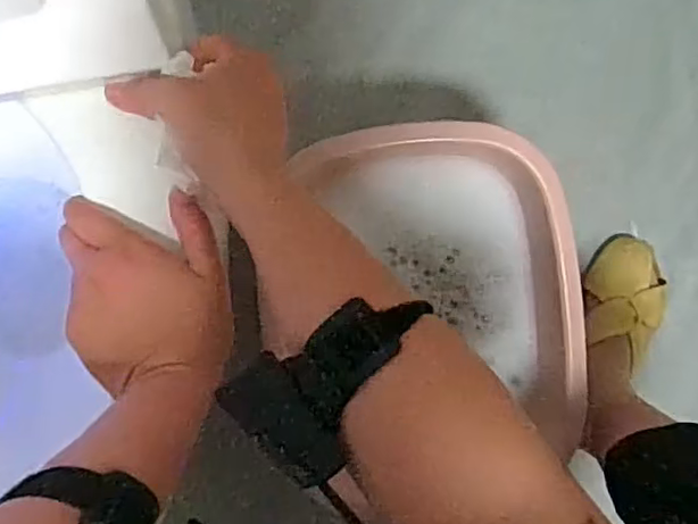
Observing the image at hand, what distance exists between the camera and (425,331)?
14.00 inches

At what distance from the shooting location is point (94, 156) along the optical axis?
44.8 cm

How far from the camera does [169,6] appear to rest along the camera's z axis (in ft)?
1.468

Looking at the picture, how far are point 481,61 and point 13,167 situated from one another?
0.568 meters

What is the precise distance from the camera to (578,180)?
0.938 m

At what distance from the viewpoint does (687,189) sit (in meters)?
0.920

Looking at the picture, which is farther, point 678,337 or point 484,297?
point 678,337

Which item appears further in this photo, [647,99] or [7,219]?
[647,99]

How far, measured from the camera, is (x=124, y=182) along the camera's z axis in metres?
0.451

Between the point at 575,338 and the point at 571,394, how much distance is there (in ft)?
0.182

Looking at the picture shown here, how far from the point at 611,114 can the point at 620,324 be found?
0.305 meters

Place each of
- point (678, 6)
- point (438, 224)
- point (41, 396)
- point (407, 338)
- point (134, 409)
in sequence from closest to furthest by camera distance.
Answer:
point (407, 338) → point (134, 409) → point (41, 396) → point (438, 224) → point (678, 6)

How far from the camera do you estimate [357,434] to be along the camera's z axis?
0.356 meters

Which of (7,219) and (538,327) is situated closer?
(7,219)

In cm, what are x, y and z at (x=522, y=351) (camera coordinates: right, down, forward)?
(17.7, 9.1, 71.4)

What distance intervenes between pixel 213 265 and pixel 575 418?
388 mm

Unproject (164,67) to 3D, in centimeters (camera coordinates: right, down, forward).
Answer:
(-11.4, -12.1, 42.8)

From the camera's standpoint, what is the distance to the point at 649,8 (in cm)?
88.4

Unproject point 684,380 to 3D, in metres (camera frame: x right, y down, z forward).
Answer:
(0.456, 0.159, 0.944)

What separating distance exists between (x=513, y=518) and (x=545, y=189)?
36.4 cm

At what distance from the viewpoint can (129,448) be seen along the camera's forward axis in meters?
0.390

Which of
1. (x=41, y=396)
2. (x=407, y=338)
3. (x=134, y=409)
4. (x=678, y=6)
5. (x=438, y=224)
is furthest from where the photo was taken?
(x=678, y=6)

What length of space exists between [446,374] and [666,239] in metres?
0.707
